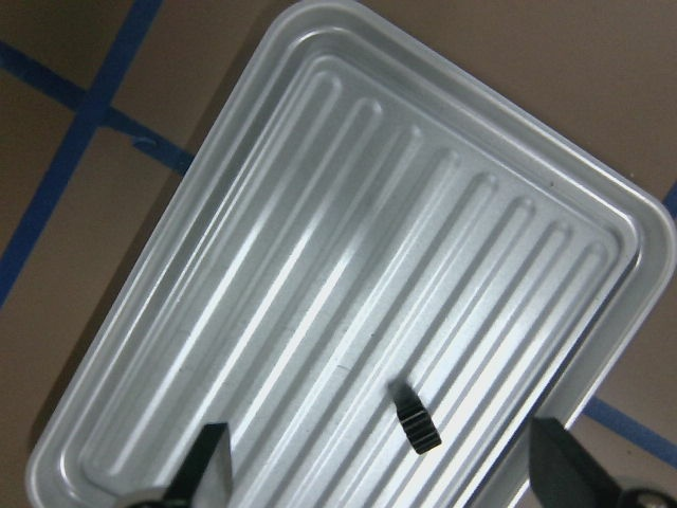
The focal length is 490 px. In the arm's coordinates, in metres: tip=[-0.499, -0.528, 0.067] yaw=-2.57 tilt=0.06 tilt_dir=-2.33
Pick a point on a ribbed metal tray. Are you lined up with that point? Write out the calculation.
Ribbed metal tray: pixel (374, 224)
Spot straight below the gripper: (359, 368)
Offset right in the image ~ 0.008 m
Offset up in the image ~ 0.065 m
Image right, in the arm's axes = (cos(yaw), sin(yaw)) = (cos(-2.57), sin(-2.57)) = (-0.841, -0.541)
Image up, in the arm's axes = (-sin(yaw), cos(yaw)) = (0.541, -0.841)
Move = offset right * image right + offset up * image up = 0.008 * (-0.841, -0.541) + 0.065 * (0.541, -0.841) = (0.028, -0.059) m
Target = tip + move = (-0.499, -0.528) + (0.028, -0.059) = (-0.471, -0.587) m
Distance to move = sqrt(0.028**2 + (-0.059)**2) = 0.065 m
Lined up (within 0.02 m)? 0.065 >= 0.02, so no
